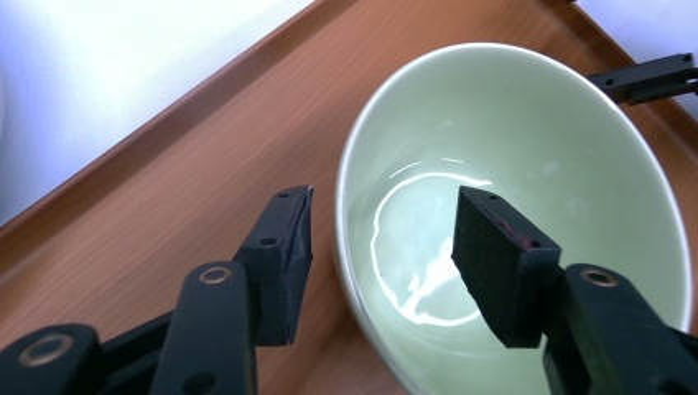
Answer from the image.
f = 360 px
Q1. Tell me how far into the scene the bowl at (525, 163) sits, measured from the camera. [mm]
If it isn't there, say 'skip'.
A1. 155

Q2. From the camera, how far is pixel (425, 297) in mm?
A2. 155

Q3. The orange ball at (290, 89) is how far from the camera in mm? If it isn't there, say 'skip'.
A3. skip

